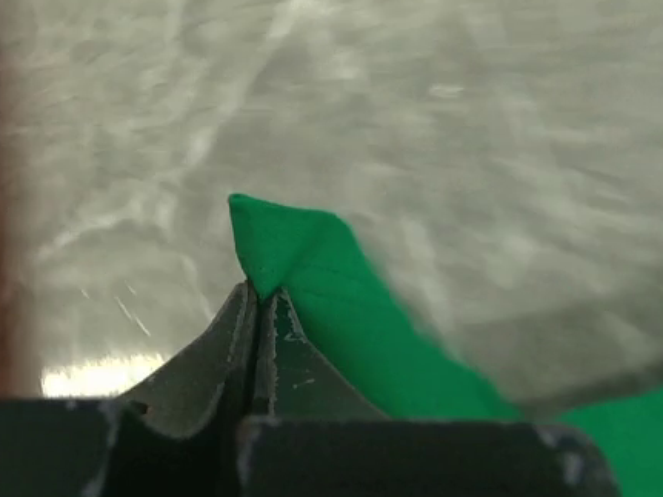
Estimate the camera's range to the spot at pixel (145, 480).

1.8 in.

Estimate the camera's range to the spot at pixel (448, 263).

14.0 in.

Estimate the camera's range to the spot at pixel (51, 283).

11.8 in.

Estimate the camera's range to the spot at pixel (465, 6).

15.7 in.

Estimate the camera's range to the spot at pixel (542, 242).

14.7 in.

